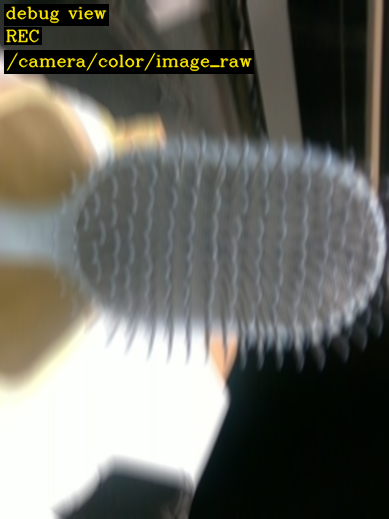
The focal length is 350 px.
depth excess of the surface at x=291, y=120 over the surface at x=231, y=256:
148.6 cm
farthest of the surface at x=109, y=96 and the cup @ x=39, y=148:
the cup @ x=39, y=148
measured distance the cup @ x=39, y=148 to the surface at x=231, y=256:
9.4 cm
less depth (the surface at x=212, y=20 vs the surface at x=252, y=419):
the surface at x=252, y=419
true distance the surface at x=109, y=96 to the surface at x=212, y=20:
188.1 cm
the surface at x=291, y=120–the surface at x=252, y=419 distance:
135.2 cm
